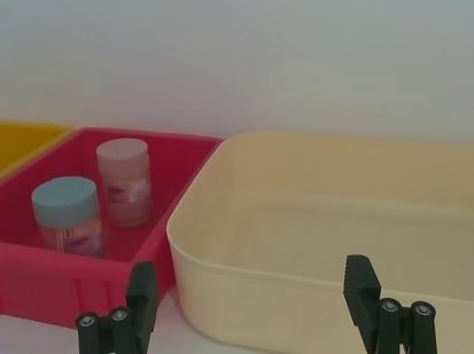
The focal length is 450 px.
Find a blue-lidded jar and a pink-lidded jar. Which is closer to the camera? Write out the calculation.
Blue-lidded jar: at (67, 199), depth ≈ 35.0 cm
Pink-lidded jar: at (123, 159), depth ≈ 42.3 cm
Compare the depths: 35.0 < 42.3
Closer: blue-lidded jar
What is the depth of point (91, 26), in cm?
54.0
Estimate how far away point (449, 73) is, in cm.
44.3
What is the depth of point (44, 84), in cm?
58.8
